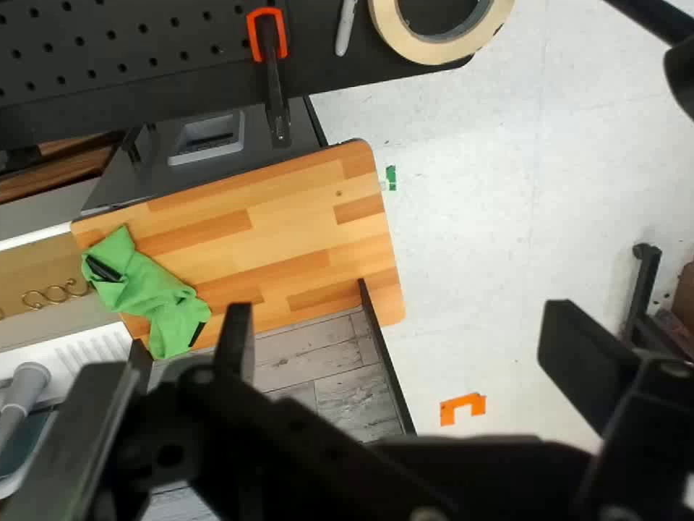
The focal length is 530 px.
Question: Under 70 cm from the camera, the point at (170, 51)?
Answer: Yes

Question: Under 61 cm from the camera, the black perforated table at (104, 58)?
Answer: Yes

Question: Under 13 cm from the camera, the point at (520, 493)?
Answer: Yes

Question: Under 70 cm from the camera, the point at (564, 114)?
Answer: No

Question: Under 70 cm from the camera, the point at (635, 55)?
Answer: No

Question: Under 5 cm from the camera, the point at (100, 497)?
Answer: No

